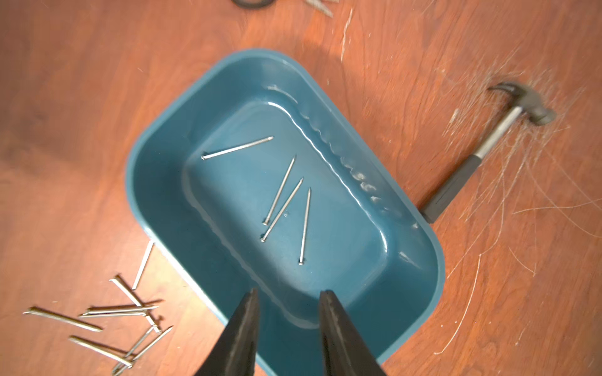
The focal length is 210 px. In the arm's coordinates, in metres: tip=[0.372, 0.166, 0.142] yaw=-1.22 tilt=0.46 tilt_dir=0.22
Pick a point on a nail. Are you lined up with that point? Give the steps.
Nail: pixel (266, 221)
Going straight down, the gripper lands at: (287, 237)
Error right in the picture: about -0.021 m
Error up in the picture: about 0.015 m
Picture right, in the arm's axes = (cos(yaw), sin(yaw)) = (cos(-1.22), sin(-1.22)) = (0.344, -0.939)
Picture up, in the arm's axes = (-sin(yaw), cos(yaw)) = (0.939, 0.344)
Move = error right * picture right + error up * picture up = -0.021 * (0.344, -0.939) + 0.015 * (0.939, 0.344) = (0.007, 0.025) m
Goal = tip + move = (0.372, 0.166) + (0.007, 0.025) = (0.379, 0.191) m
Length of the move = sqrt(0.007^2 + 0.025^2) = 0.026 m
Lined up (within 0.02 m)? 0.026 >= 0.02, so no
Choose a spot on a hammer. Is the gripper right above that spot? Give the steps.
Hammer: pixel (525, 102)
Going straight down, the gripper lands at: (287, 237)
Error right in the picture: about 0.246 m
Error up in the picture: about 0.130 m
Picture right, in the arm's axes = (cos(yaw), sin(yaw)) = (cos(-1.22), sin(-1.22)) = (0.344, -0.939)
Picture up, in the arm's axes = (-sin(yaw), cos(yaw)) = (0.939, 0.344)
Move = error right * picture right + error up * picture up = 0.246 * (0.344, -0.939) + 0.130 * (0.939, 0.344) = (0.207, -0.186) m
Goal = tip + move = (0.372, 0.166) + (0.207, -0.186) = (0.579, -0.020) m
Length of the move = sqrt(0.207^2 + (-0.186)^2) = 0.278 m
Lined up (within 0.02 m)? 0.278 >= 0.02, so no
